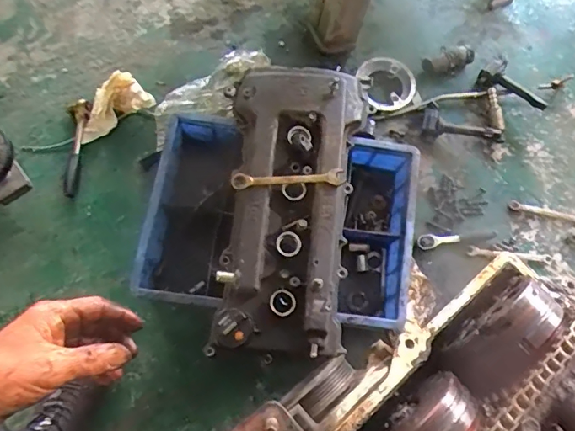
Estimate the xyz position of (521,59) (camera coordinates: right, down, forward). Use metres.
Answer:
(0.487, -0.325, 1.008)

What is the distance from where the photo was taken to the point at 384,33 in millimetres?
994

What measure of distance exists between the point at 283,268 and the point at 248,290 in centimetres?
6.1

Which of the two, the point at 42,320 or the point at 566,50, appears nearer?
the point at 42,320

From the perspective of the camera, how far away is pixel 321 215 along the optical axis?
70.3cm

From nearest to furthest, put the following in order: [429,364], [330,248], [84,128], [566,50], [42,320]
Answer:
[429,364] < [42,320] < [330,248] < [84,128] < [566,50]

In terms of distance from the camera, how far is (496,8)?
102.5 centimetres

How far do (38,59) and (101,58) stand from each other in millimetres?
119

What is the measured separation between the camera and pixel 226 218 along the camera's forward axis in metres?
0.790

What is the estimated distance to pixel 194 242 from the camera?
811 mm

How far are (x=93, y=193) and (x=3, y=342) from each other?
594 millimetres

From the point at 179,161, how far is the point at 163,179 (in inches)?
1.72

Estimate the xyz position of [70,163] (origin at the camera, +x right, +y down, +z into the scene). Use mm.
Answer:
(-397, -95, 885)

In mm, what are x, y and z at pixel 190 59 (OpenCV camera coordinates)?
(-189, -306, 946)

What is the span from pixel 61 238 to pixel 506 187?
82.5 cm

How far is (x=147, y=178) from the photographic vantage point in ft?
2.911

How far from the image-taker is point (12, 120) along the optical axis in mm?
875

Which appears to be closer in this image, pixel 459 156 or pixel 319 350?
pixel 319 350

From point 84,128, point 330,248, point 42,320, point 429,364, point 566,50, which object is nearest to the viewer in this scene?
point 429,364

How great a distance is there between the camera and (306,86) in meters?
0.728

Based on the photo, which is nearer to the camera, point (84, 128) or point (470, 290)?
point (470, 290)

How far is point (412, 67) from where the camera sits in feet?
3.340

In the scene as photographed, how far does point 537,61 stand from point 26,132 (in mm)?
1018
